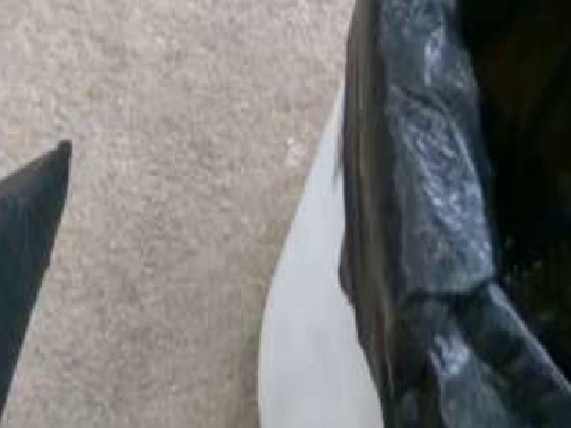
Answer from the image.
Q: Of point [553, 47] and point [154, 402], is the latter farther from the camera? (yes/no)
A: Yes
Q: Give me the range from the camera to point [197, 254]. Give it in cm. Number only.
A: 35.4
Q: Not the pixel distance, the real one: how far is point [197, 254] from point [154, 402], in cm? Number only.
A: 6.1
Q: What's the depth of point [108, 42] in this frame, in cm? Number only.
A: 37.3
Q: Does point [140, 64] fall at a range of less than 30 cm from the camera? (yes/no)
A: No
